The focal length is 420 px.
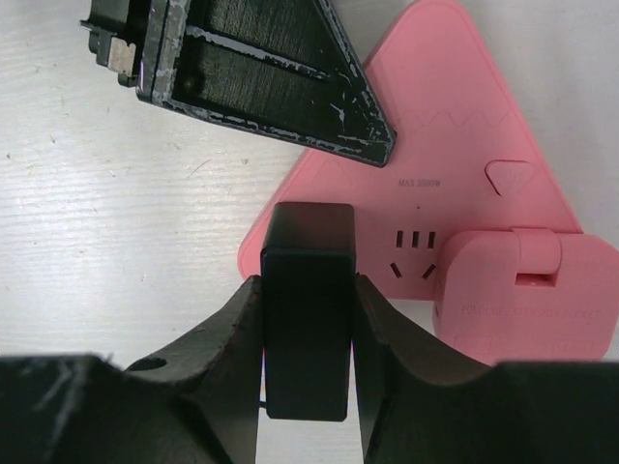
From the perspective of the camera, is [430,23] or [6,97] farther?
[6,97]

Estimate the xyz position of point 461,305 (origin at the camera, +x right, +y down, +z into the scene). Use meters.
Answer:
(0.061, 0.030, 0.167)

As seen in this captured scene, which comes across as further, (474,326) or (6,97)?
(6,97)

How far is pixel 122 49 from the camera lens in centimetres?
12.5

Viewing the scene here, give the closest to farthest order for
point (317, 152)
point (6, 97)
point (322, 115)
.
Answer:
1. point (322, 115)
2. point (317, 152)
3. point (6, 97)

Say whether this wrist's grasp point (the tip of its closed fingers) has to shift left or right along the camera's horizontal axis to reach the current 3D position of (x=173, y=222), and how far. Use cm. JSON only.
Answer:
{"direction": "left", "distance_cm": 7.2}

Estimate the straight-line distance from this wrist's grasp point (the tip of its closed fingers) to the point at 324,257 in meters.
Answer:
0.019

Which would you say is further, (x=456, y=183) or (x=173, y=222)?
(x=173, y=222)

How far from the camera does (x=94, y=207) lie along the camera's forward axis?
8.86 inches

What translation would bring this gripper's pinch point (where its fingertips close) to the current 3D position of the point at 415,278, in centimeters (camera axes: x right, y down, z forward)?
(4.5, 0.1, 3.0)

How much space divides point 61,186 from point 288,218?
0.475 ft

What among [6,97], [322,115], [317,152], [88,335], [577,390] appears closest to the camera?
[577,390]

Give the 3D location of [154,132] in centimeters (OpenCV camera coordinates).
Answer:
(-7.8, -5.0, 21.2)

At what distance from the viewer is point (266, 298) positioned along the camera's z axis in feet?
0.460

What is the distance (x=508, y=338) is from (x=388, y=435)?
0.112 meters

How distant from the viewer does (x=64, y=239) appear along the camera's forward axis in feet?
0.761

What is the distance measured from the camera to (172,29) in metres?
0.123

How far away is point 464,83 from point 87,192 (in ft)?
0.633

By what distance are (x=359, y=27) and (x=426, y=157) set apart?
7.1 centimetres

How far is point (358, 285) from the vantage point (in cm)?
13.2

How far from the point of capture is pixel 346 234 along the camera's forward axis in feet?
0.476

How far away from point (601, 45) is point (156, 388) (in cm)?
21.5

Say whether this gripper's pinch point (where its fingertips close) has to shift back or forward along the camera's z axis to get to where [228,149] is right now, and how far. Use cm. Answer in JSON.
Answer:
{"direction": "forward", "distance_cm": 5.9}

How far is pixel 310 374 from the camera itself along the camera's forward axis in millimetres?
147

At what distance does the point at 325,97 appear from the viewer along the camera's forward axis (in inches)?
5.68

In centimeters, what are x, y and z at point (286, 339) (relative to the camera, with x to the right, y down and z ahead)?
(-0.8, 3.7, 14.4)
